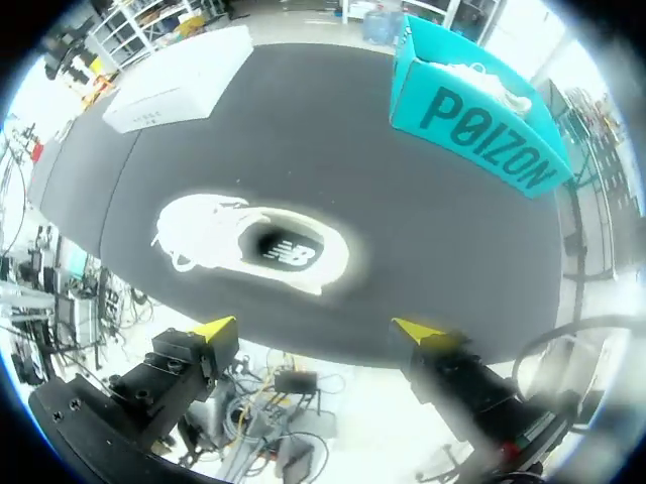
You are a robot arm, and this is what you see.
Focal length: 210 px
Q: For this image, determine the depth of the surface at (143, 169).
A: 339 mm
Q: Relative to the camera, is the surface at (330, 95) farther off than the surface at (341, 385)? Yes or no?
A: no
Q: how far the surface at (306, 337) from the surface at (164, 258)
A: 278 mm
